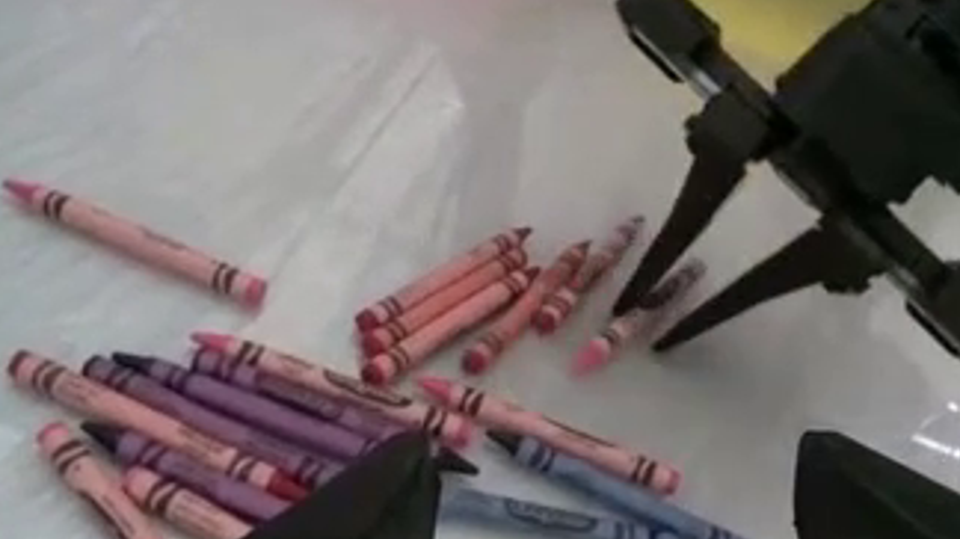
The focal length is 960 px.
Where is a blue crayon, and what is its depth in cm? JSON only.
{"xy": [534, 454], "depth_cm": 30.8}
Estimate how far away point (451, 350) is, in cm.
33.7
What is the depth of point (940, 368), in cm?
41.9
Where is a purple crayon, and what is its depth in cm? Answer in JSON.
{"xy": [134, 383], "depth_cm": 27.7}
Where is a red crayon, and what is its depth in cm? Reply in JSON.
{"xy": [508, 241], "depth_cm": 37.4}
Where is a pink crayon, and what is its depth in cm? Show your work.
Position in the image: (120, 232)
Edge pixels: (4, 182), (261, 296)
Span in pixels = √((261 − 4)² + (296 − 182)²) = 281 px
True span ≈ 9.4 cm
Depth = focal length × true span ÷ span in pixels = 960 × 9.4 ÷ 281 = 32.1 cm
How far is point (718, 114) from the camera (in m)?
0.353
